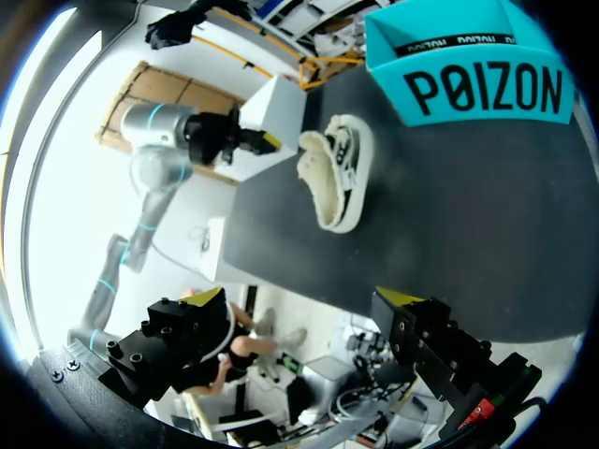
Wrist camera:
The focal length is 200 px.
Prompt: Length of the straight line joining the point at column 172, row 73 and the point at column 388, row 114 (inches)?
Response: The distance is about 73.6 in.

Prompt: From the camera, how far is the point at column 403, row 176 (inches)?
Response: 12.3 in from the camera.

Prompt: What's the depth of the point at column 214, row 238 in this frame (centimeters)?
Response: It's roughly 136.1 cm from the lens.

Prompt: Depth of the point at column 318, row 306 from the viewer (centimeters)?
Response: That's 127.7 cm.

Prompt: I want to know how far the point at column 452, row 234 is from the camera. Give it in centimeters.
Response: Looks like 22.9 cm.

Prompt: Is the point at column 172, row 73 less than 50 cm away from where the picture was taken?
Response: No

